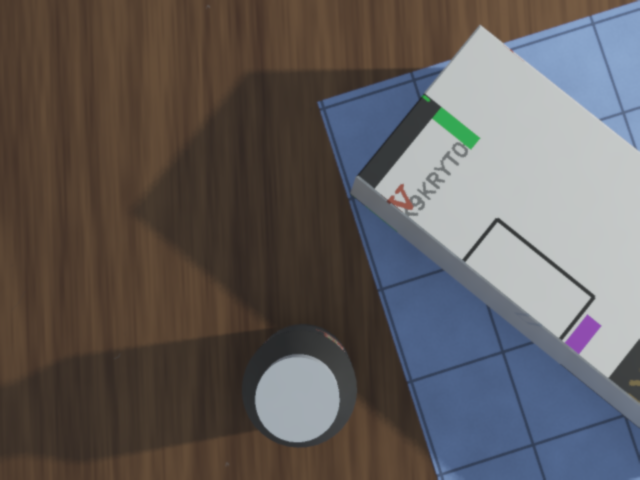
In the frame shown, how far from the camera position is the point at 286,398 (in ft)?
0.97

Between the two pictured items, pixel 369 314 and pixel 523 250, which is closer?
pixel 523 250

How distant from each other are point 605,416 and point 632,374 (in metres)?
0.07

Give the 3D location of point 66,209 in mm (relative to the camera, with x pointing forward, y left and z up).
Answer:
(390, 120, 14)

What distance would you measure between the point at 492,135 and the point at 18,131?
0.22 m

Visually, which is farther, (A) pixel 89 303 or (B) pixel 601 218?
(A) pixel 89 303

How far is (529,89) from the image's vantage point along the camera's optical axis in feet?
1.07

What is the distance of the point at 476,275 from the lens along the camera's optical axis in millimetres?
327

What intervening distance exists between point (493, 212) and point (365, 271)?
0.273ft

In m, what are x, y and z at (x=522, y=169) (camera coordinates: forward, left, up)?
(0.325, -0.080, 0.028)

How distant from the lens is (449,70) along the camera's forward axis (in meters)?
0.33

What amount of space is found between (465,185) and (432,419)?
121mm

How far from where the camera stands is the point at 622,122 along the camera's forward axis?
39.2 cm

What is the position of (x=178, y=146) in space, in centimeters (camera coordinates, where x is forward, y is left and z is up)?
(39.2, 6.7, 4.4)

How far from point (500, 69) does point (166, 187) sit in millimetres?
163

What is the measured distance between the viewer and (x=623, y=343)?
32.2cm

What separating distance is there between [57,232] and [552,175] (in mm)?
226

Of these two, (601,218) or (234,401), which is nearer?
(601,218)

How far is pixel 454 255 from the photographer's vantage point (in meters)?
0.32

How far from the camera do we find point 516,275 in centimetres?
32.3

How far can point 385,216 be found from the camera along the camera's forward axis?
368 millimetres
